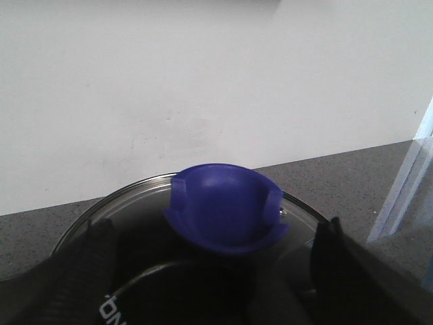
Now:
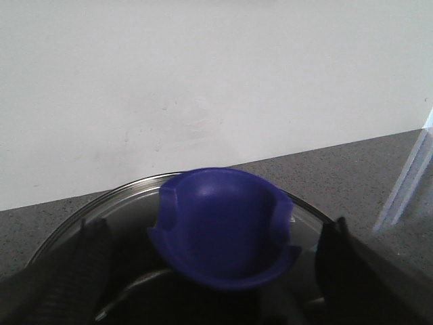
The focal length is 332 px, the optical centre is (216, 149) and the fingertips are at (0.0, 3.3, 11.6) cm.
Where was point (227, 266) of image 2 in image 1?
[228, 240]
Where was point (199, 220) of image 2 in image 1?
[204, 205]
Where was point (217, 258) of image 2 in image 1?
[219, 234]
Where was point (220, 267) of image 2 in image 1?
[221, 240]
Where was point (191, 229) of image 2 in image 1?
[198, 212]
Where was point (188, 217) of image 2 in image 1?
[195, 202]
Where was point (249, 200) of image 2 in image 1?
[246, 190]
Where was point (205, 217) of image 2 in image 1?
[209, 204]
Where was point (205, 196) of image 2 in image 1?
[209, 187]
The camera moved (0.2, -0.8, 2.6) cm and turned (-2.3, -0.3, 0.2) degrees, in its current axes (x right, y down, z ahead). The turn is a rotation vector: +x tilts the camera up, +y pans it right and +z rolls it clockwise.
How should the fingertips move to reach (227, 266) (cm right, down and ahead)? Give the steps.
Match in image 1: (228, 240)
Lens distortion: small
Without the rotation = (228, 240) rotated by (2.3, 0.3, -0.2) degrees = (230, 226)
Shift in y = 226 − 266 = -40 px
Pixels from centre = 226 − 149 = 77 px
Depth = (focal length × move down − pixels from centre × move ahead) / shift = (332 × (-0.8) − 77 × 2.6) / (-40) = (-265.6 − 200.2) / (-40) = -465.8 / (-40) = 11.6 cm
Right of the camera = (x − centre x) × depth / focal length = (227 − 216) × 11.6 / 332 = 0.4 cm
Down from the camera = (y − centre y) × depth / focal length = (266 − 149) × 11.6 / 332 = 4.1 cm
From the fingertips = (right, down, depth) − fingertips = (0.4, 4.1, 11.6) − (0.0, 3.3, 11.6) = (0.4, 0.8, 0.0) cm
Is that point where the fingertips would close? yes
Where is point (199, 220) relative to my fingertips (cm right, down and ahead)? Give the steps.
Match in image 1: (204, 205)
Lens distortion: small
Without the rotation = (204, 205) rotated by (2.3, 0.3, -0.2) degrees = (206, 191)
Shift in y = 191 − 220 = -29 px
Pixels from centre = 191 − 149 = 42 px
Depth = (focal length × move down − pixels from centre × move ahead) / shift = (332 × (-0.8) − 42 × 2.6) / (-29) = (-265.6 − 109.2) / (-29) = -374.8 / (-29) = 12.9 cm
Right of the camera = (x − centre x) × depth / focal length = (199 − 216) × 12.9 / 332 = -0.7 cm
Down from the camera = (y − centre y) × depth / focal length = (220 − 149) × 12.9 / 332 = 2.8 cm
From the fingertips = (right, down, depth) − fingertips = (-0.7, 2.8, 12.9) − (0.0, 3.3, 11.6) = (-0.7, -0.5, 1.3) cm
Is that point where the fingertips would close? maybe
